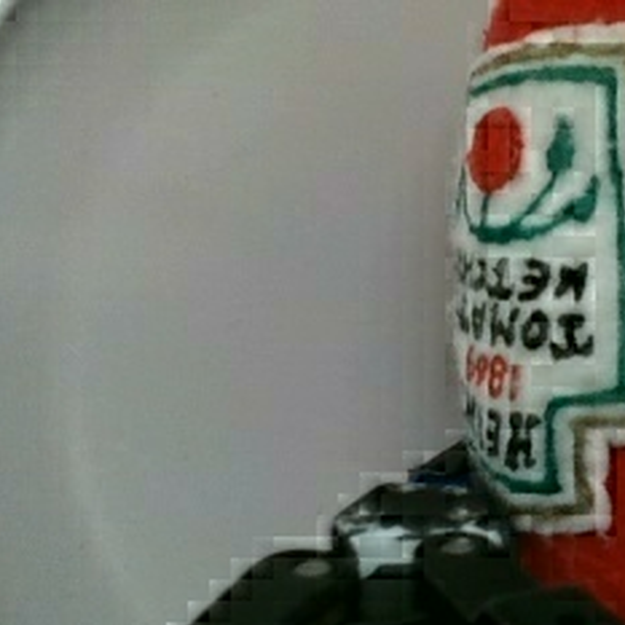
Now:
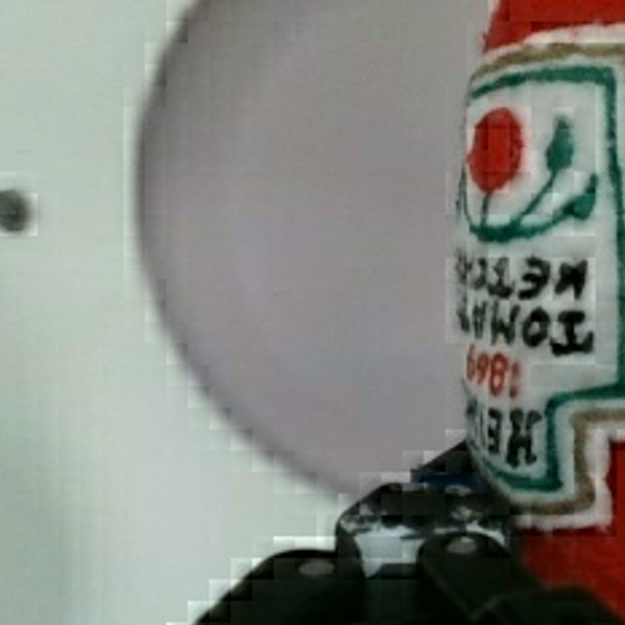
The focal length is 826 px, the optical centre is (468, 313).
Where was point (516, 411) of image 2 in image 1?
moved
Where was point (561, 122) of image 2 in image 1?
moved
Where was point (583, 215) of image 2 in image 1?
moved
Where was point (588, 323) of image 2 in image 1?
moved
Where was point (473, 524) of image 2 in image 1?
on the gripper
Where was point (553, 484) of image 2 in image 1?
moved
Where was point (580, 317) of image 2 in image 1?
moved
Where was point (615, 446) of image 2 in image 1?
moved
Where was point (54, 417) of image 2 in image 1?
out of view
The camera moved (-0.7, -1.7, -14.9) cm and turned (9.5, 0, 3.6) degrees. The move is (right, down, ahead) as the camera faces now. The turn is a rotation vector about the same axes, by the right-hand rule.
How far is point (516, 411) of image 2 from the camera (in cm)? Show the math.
In image 1: it moved, so can't triangulate
Estimated depth ~ 12.1 cm
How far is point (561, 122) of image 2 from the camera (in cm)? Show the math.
In image 1: it moved, so can't triangulate
Estimated depth ~ 11.3 cm
